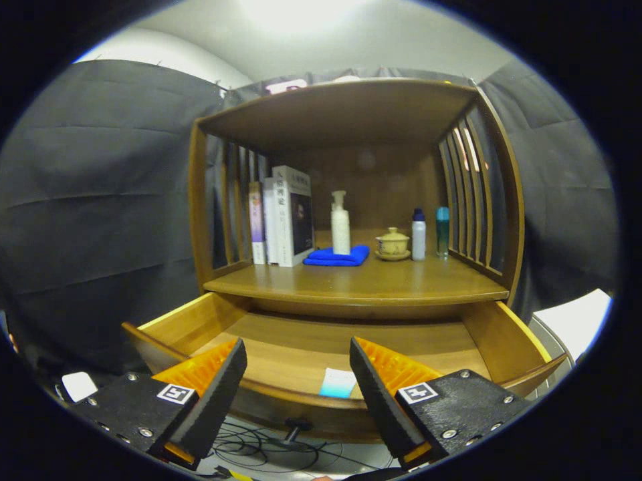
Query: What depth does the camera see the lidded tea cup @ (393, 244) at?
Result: It's about 477 millimeters away.
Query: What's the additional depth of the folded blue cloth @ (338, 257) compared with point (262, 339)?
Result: Approximately 148 millimeters.
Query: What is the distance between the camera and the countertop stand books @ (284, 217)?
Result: Its depth is about 475 millimeters.
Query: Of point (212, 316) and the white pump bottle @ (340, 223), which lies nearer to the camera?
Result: Point (212, 316) is closer.
